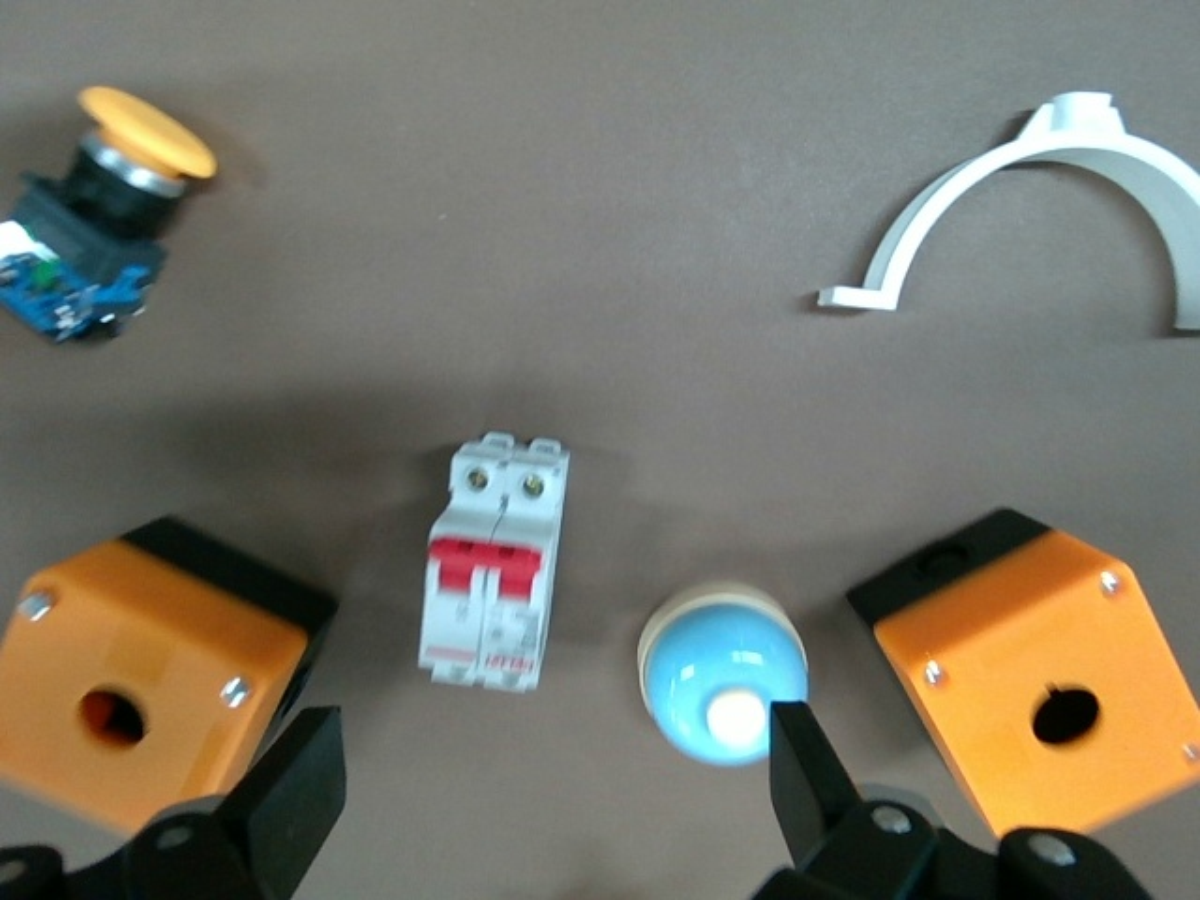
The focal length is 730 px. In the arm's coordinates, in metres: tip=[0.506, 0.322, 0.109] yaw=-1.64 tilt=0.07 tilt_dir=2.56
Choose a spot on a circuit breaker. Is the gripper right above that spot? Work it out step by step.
Circuit breaker: pixel (492, 565)
Where the gripper would land: (583, 555)
Gap right in the picture ≈ -0.022 m
Gap up in the picture ≈ 0.020 m
Picture right, in the arm's axes = (cos(yaw), sin(yaw)) = (cos(-1.64), sin(-1.64)) = (-0.069, -0.998)
Picture up, in the arm's axes = (-sin(yaw), cos(yaw)) = (0.998, -0.069)
Move = gap right × picture right + gap up × picture up = -0.022 × (-0.069, -0.998) + 0.020 × (0.998, -0.069) = (0.021, 0.021) m
Goal = tip + move = (0.506, 0.322) + (0.021, 0.021) = (0.527, 0.343) m
Length of the move = √(0.021² + 0.021²) = 0.030 m
Lined up (within 0.02 m)? 0.030 ≥ 0.02, so no
